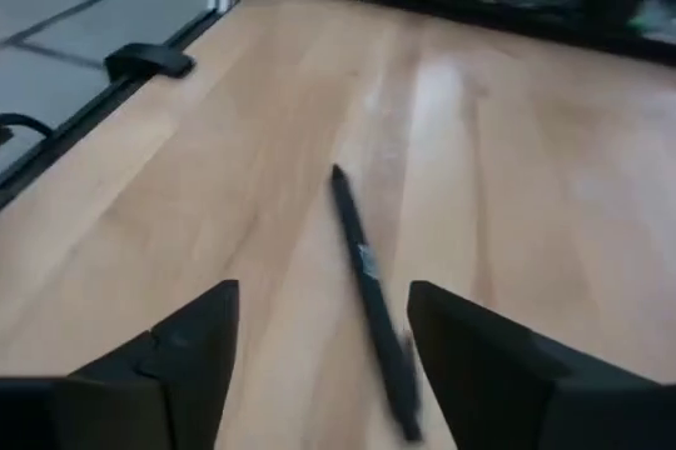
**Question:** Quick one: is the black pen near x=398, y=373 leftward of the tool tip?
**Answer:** No.

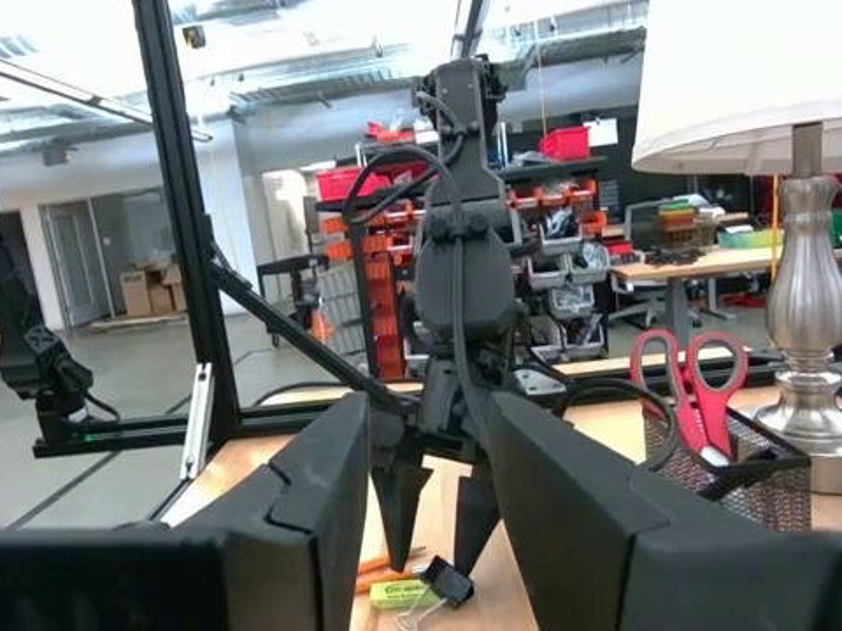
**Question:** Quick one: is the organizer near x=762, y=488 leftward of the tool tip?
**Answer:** No.

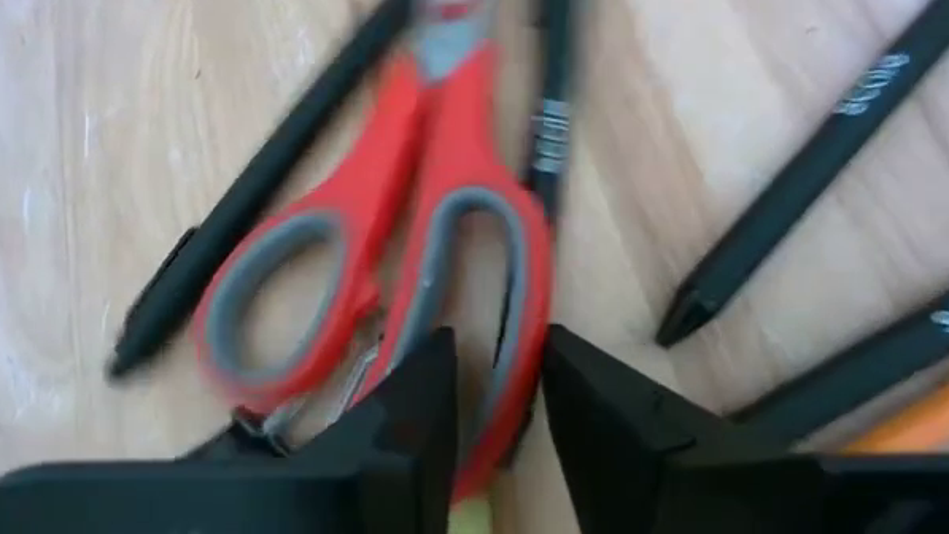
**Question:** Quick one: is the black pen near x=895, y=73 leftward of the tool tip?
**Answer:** No.

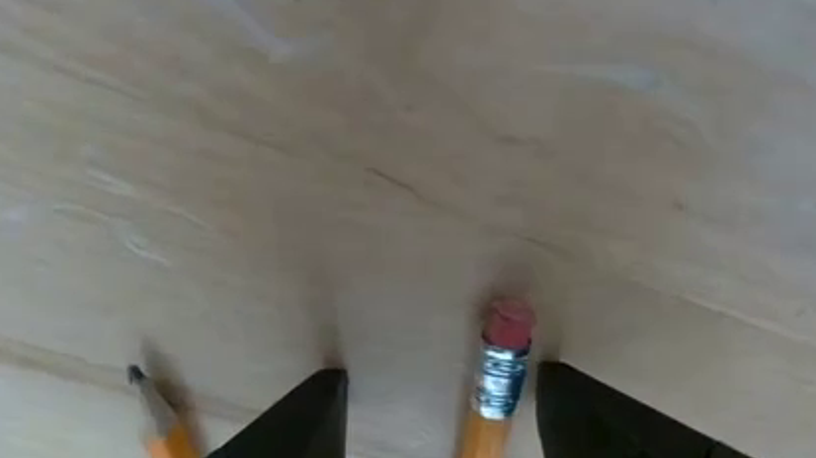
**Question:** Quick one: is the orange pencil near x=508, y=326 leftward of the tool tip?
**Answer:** No.

